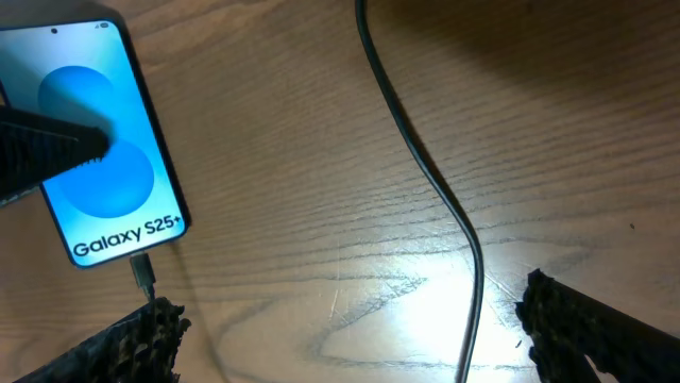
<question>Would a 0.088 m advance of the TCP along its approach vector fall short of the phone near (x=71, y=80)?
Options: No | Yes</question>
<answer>Yes</answer>
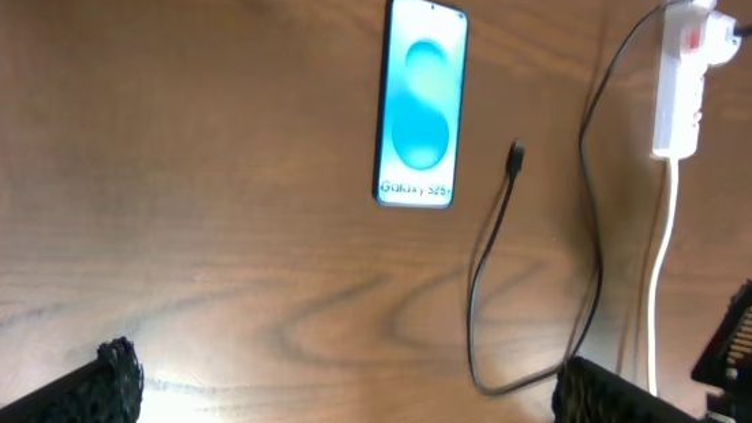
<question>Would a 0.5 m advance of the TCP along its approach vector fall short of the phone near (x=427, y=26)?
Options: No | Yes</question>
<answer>No</answer>
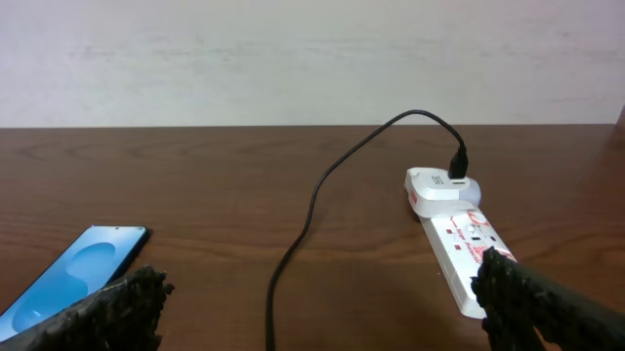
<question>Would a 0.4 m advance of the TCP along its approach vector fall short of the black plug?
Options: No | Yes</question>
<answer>No</answer>
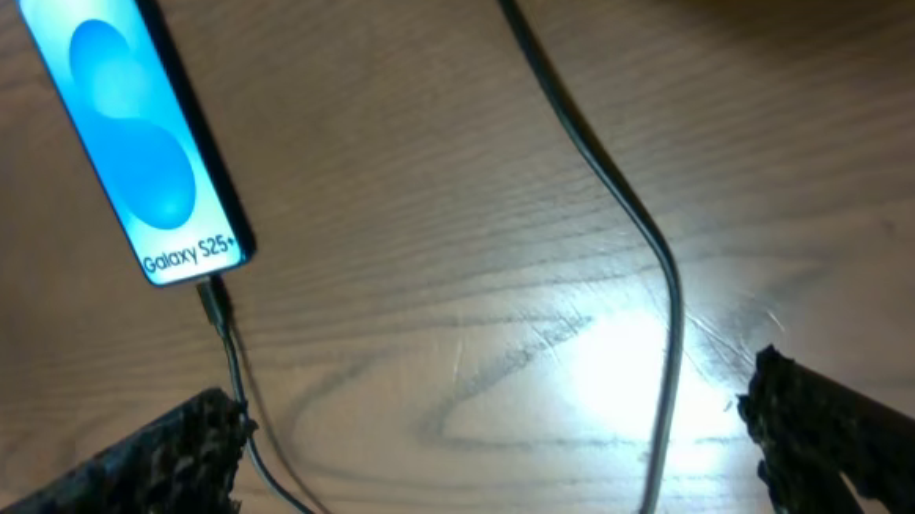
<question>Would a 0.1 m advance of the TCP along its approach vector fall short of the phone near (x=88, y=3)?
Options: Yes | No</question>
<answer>Yes</answer>
